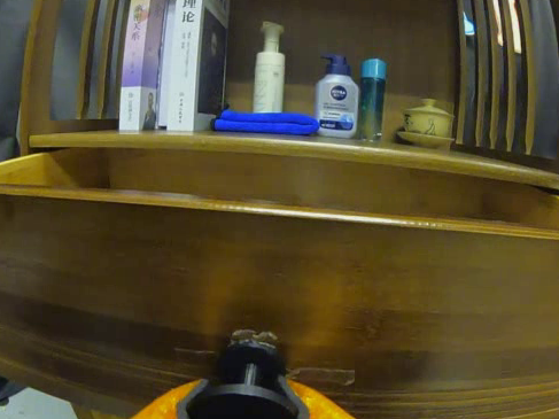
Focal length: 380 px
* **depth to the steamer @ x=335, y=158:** not in the image
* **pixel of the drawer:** x=290, y=292
